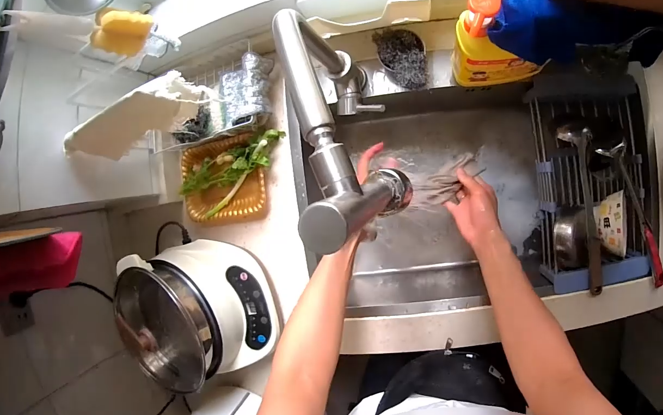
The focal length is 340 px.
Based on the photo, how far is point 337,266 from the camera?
0.45 meters

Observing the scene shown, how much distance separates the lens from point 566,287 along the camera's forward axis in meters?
0.47

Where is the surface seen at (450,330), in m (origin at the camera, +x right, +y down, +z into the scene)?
(0.196, 0.212, 0.520)

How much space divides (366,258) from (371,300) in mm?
101

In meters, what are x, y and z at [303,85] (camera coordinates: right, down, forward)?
(-0.023, -0.088, 0.233)

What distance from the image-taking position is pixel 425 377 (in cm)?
46.4

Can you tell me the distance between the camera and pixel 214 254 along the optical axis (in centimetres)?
60.3

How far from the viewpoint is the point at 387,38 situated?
0.46 metres

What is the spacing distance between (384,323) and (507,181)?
1.347 feet

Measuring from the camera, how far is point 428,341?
52.9cm

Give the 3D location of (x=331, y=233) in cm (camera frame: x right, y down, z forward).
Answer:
(0.0, 1.3, 16.9)

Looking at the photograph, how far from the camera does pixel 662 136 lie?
376 millimetres

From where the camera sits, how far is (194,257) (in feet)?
1.96

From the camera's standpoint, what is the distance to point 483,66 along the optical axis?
0.37 meters
